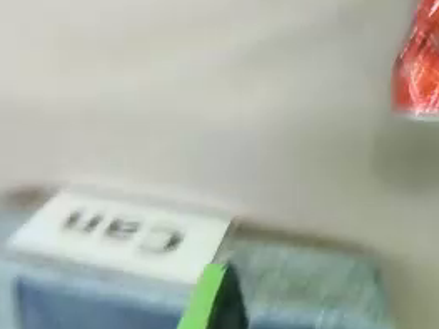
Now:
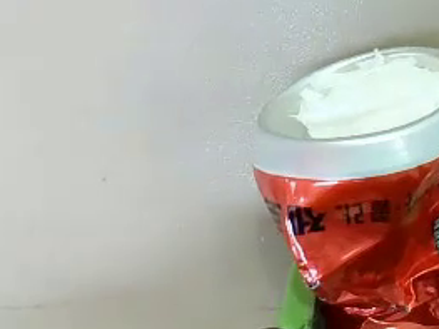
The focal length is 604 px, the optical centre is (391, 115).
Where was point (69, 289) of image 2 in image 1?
[259, 35]
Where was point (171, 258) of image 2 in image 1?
[330, 5]
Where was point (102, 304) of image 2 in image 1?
[280, 43]
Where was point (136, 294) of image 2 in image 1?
[304, 32]
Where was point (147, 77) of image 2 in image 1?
out of view
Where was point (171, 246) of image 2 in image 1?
out of view
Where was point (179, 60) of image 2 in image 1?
out of view
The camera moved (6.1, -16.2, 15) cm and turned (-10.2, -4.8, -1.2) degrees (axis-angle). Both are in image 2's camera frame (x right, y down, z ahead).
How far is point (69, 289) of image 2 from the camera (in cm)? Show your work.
Same point in image 1: (259, 35)
Lens distortion: too large to triangulate
Depth by eye ≈ 17.3 cm
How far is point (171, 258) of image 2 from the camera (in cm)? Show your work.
Same point in image 1: (330, 5)
Lens distortion: too large to triangulate
Depth by eye ≈ 16.8 cm
